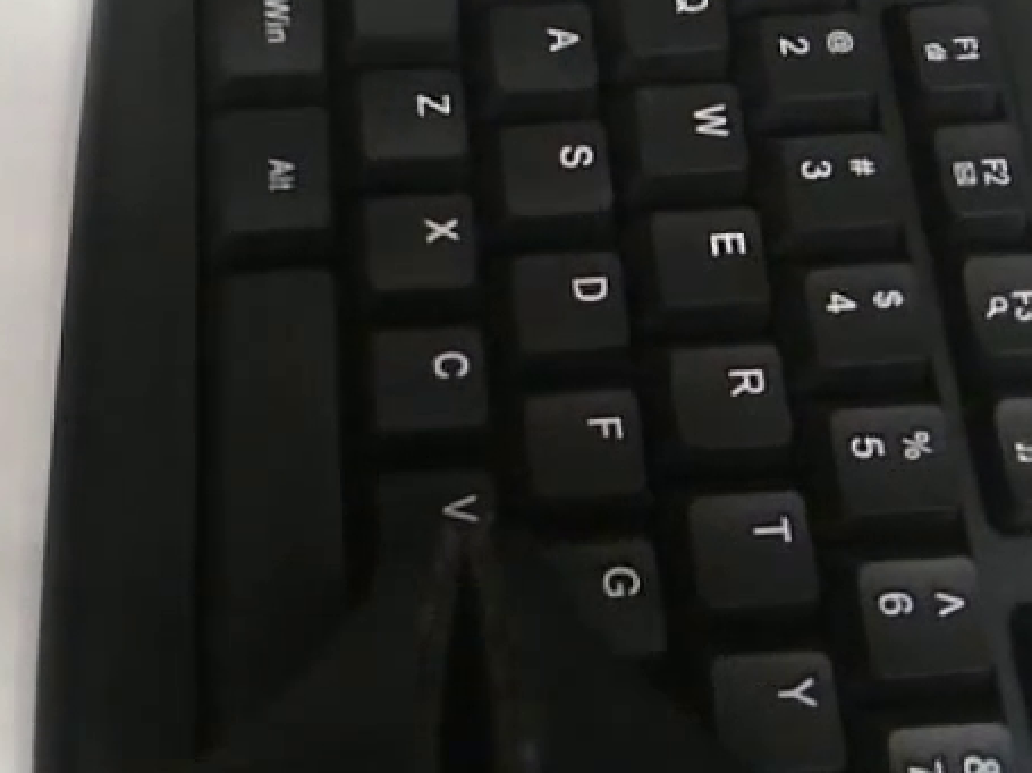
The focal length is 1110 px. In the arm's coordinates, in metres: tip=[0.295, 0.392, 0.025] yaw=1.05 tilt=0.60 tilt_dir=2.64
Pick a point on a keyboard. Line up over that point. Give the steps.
Keyboard: pixel (638, 209)
Going straight down, the gripper lands at: (459, 661)
Offset right in the picture ≈ 0.023 m
Offset up in the picture ≈ 0.060 m
Picture right, in the arm's axes = (cos(yaw), sin(yaw)) = (cos(1.05), sin(1.05)) = (0.498, 0.867)
Picture up, in the arm's axes = (-sin(yaw), cos(yaw)) = (-0.867, 0.498)
Move = offset right * picture right + offset up * picture up = 0.023 * (0.498, 0.867) + 0.060 * (-0.867, 0.498) = (-0.041, 0.050) m
New position = tip + move = (0.295, 0.392) + (-0.041, 0.050) = (0.254, 0.442) m
Distance to move = sqrt((-0.041)^2 + 0.050^2) = 0.065 m
Already lined up (within 0.02 m)? 0.065 >= 0.02, so no
